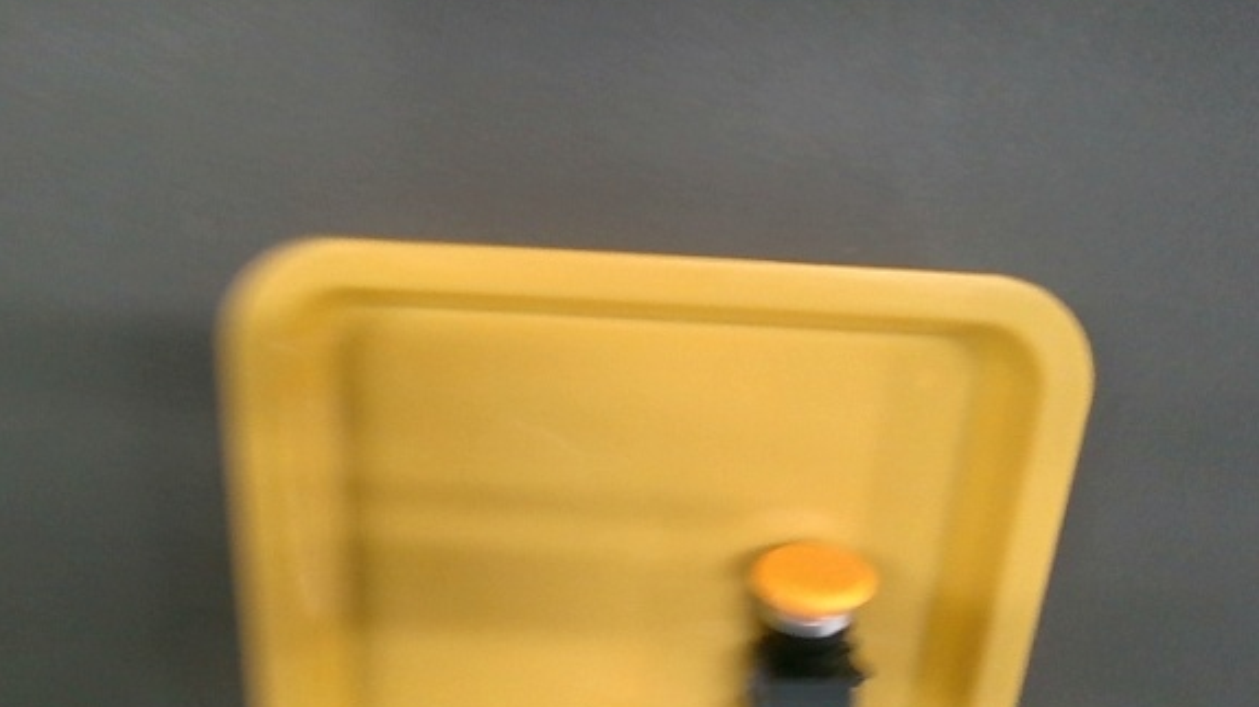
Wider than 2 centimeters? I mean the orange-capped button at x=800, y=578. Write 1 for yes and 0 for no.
1
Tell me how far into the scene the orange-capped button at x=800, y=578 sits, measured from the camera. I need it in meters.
Approximately 0.286 meters.
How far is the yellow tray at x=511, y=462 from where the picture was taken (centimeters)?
Looks like 30.2 centimeters.
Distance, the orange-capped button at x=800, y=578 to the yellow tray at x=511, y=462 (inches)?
It's about 4.2 inches.
